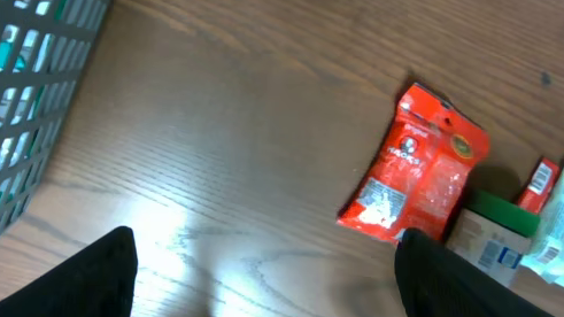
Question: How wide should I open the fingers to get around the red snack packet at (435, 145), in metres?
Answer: Best guess: 0.093 metres.

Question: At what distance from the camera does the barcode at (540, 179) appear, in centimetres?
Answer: About 42.1 centimetres from the camera.

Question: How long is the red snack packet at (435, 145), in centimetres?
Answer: Roughly 16.0 centimetres at its longest.

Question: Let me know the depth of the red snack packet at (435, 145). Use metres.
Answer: Roughly 0.379 metres.

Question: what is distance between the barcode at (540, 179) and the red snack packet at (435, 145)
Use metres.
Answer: roughly 0.152 metres

